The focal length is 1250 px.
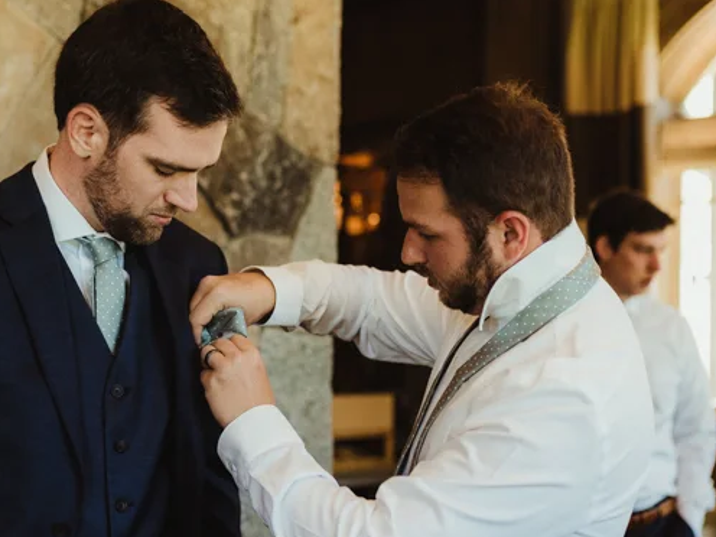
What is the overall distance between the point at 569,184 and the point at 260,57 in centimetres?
126

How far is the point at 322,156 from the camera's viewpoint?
2888 millimetres

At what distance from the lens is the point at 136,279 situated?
1.67 meters

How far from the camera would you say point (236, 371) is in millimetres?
1549

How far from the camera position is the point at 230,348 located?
159 centimetres

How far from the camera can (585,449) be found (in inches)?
57.4

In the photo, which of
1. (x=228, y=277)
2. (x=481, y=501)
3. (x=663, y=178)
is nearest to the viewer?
(x=481, y=501)

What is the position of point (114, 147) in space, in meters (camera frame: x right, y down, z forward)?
(-0.31, -0.15, 1.59)

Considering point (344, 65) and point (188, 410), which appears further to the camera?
point (344, 65)

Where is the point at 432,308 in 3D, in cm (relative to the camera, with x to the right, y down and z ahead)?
(12, 6, 203)

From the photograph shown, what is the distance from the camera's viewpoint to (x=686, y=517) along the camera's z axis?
3306 mm

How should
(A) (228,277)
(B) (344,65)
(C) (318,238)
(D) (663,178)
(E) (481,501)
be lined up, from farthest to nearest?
(B) (344,65) > (D) (663,178) > (C) (318,238) > (A) (228,277) > (E) (481,501)

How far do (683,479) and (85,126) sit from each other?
2.29 m

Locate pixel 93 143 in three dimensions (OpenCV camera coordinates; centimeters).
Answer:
(-34, -16, 160)

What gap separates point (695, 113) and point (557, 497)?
498cm

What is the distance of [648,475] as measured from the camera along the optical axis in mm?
3150

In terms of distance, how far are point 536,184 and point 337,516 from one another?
487 millimetres

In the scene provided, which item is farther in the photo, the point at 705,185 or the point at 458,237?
the point at 705,185

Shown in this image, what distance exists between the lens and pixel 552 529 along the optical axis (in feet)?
4.81

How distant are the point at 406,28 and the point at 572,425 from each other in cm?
578

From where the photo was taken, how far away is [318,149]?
2879mm

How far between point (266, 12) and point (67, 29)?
52 centimetres

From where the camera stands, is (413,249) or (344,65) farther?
(344,65)
